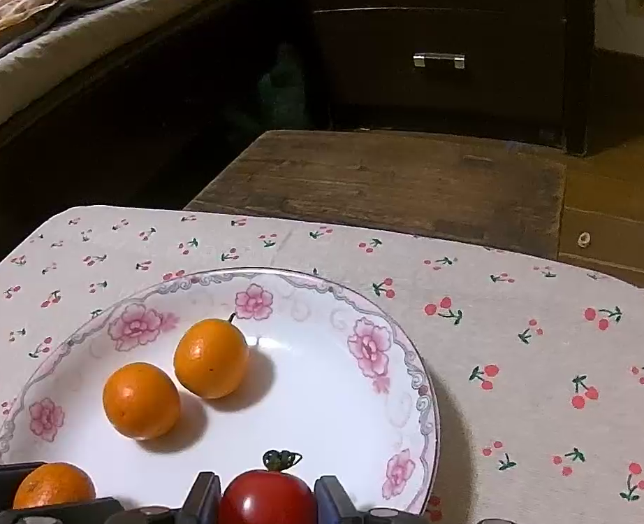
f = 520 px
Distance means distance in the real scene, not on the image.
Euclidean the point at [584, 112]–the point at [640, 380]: 80 centimetres
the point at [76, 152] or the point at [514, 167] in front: the point at [514, 167]
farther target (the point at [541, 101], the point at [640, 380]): the point at [541, 101]
